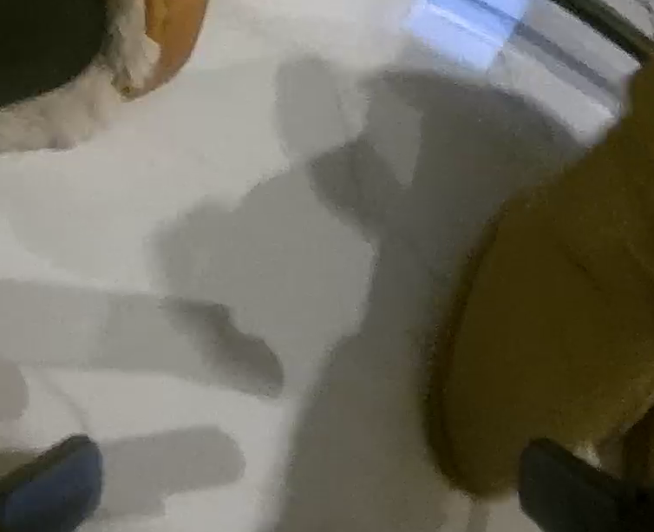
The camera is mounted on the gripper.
Of point 40,399 and point 101,153, the more distant from the viewpoint is point 101,153.
From the lens, point 89,380 is about 20 cm away.
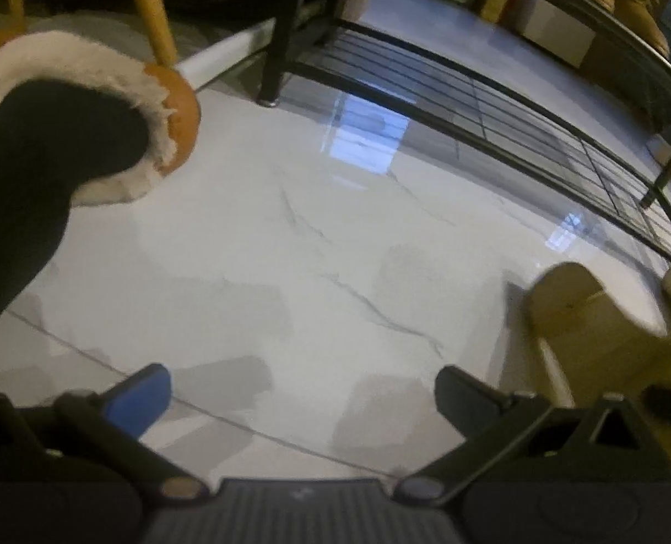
Of point 233,309 and point 380,276, the more distant from the viewpoint is point 380,276.
From the lens, point 501,32 is about 195 cm away.
